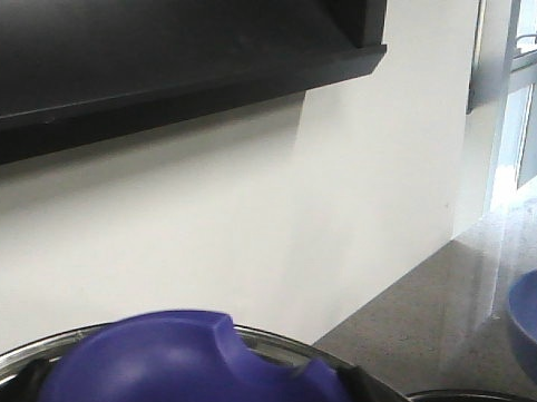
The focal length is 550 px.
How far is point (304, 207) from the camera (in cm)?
54.9
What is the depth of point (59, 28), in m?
0.279
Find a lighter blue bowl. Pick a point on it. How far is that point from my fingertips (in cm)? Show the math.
Where the fingertips would meet: pixel (195, 401), depth ≈ 11.6 cm
Lighter blue bowl: pixel (529, 303), depth ≈ 45.4 cm
Forward = object depth - fingertip depth = 45.4 - 11.6 = 33.8 cm
Right of the fingertips ≈ 27.2 cm
Down from the fingertips ≈ 1.5 cm
Distance = √(forward² + right² + down²) = √(33.8² + 27.2² + 1.5²) = 43.4 cm
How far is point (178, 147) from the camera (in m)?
0.412
